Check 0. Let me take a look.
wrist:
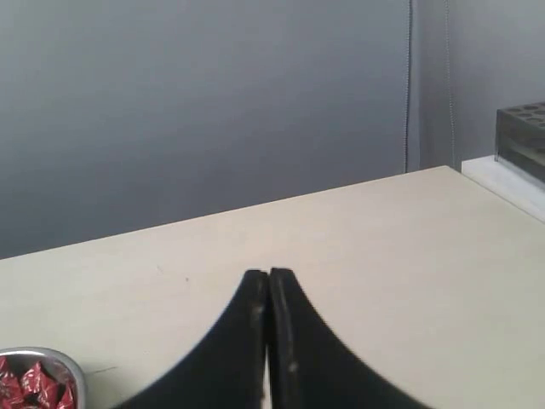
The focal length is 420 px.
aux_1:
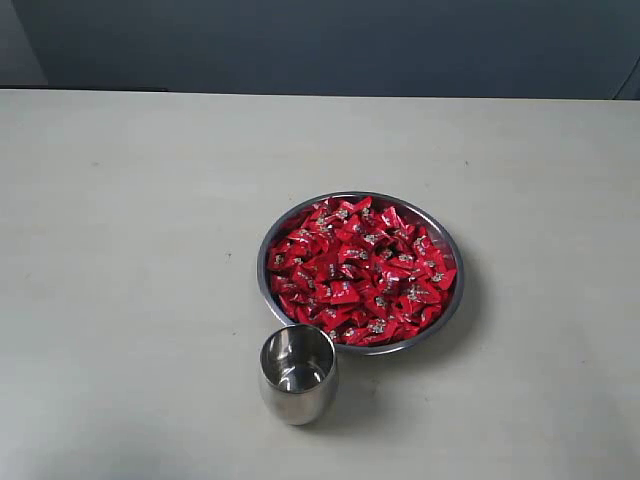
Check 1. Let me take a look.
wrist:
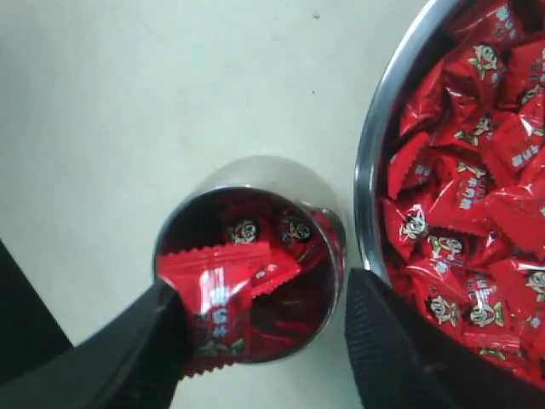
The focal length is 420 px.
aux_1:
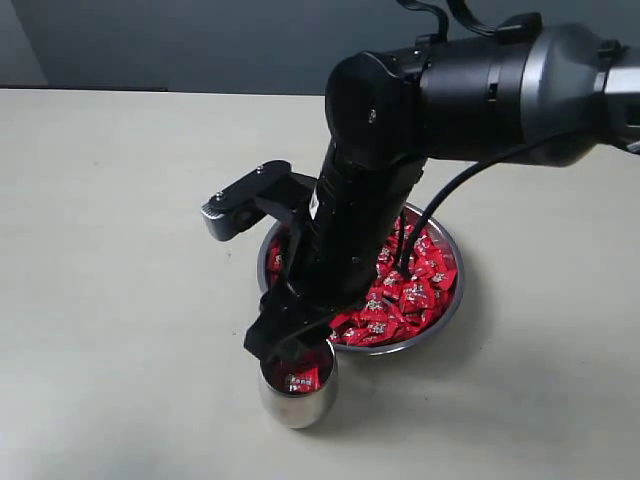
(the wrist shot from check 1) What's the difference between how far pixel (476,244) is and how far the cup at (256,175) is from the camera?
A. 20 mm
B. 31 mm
B.
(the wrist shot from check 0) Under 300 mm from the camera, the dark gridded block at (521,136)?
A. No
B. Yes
A.
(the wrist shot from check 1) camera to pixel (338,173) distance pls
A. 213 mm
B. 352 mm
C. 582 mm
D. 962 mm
A.
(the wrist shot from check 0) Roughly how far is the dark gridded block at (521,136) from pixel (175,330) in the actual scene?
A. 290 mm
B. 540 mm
B.
